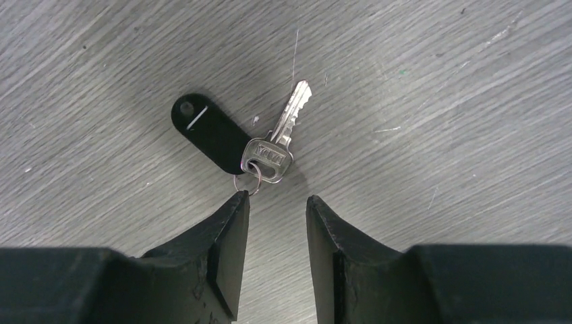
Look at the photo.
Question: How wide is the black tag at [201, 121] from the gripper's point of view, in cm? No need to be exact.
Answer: 2 centimetres.

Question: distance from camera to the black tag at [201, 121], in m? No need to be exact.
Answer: 0.14 metres.

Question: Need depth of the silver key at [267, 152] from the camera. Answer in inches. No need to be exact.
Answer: 6 inches.

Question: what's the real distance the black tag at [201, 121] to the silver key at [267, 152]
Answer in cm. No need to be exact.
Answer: 4 centimetres.

